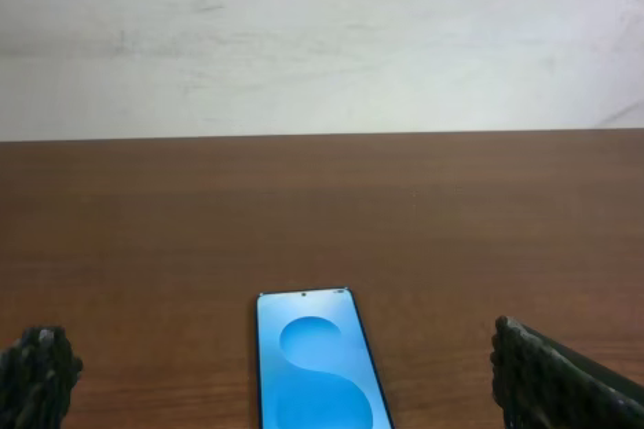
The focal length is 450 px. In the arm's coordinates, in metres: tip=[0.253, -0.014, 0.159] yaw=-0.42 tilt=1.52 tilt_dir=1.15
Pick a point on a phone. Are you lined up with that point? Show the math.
Phone: pixel (321, 396)
Where the gripper would land, going straight down: below the picture
Error right in the picture ≈ 0.022 m
Error up in the picture ≈ 0.107 m
Picture right, in the arm's axes = (cos(yaw), sin(yaw)) = (cos(-0.42), sin(-0.42)) = (0.913, -0.408)
Picture up, in the arm's axes = (-sin(yaw), cos(yaw)) = (0.408, 0.913)
Move = error right · picture right + error up · picture up = 0.022 · (0.913, -0.408) + 0.107 · (0.408, 0.913) = (0.064, 0.089) m
New position = tip + move = (0.253, -0.014) + (0.064, 0.089) = (0.317, 0.075) m
Length of the move = √(0.064² + 0.089²) = 0.110 m
Lined up (within 0.02 m)? 0.110 ≥ 0.02, so no
